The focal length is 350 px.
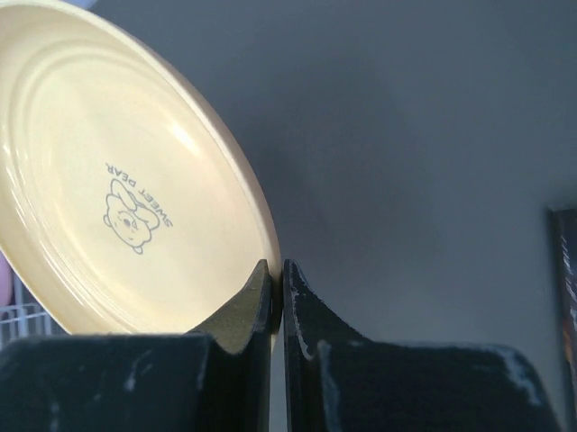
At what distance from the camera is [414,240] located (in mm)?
265

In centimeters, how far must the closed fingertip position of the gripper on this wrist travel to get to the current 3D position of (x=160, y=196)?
7.3

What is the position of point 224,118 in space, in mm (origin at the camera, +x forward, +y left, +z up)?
(352, 64, 101)

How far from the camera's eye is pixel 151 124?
0.16 meters

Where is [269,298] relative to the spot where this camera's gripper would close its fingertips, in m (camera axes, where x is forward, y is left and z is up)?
(-0.046, 0.002, -0.003)

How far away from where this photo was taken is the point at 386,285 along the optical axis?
27.1cm

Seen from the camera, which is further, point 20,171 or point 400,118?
point 400,118

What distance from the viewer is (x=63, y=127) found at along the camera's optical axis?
7.40 inches

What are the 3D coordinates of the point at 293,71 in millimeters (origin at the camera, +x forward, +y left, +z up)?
(321, -5, 135)

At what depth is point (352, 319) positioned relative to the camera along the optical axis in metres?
0.28

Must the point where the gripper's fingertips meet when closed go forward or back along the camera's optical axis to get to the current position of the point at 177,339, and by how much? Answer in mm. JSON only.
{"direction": "back", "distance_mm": 115}

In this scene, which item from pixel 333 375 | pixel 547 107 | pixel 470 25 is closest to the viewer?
pixel 333 375

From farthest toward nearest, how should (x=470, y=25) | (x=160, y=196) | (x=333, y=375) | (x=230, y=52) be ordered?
(x=230, y=52)
(x=470, y=25)
(x=160, y=196)
(x=333, y=375)

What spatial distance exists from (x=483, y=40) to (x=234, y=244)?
0.24 m

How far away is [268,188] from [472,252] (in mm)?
175

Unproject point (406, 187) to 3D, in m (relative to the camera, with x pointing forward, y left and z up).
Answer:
(0.270, -0.090, 0.024)

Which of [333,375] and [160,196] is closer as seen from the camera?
[333,375]

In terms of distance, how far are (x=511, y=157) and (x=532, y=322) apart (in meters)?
0.11

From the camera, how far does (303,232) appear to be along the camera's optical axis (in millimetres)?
305

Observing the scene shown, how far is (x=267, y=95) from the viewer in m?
0.33

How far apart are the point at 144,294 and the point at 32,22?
0.472 feet

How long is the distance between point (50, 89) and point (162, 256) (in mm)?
102

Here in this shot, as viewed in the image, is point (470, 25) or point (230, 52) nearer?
point (470, 25)

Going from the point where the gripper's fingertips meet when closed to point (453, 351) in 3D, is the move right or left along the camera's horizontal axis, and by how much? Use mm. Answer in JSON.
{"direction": "right", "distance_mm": 20}

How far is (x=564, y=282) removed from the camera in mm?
215

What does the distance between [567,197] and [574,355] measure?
0.10 m

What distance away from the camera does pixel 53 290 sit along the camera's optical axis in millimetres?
225
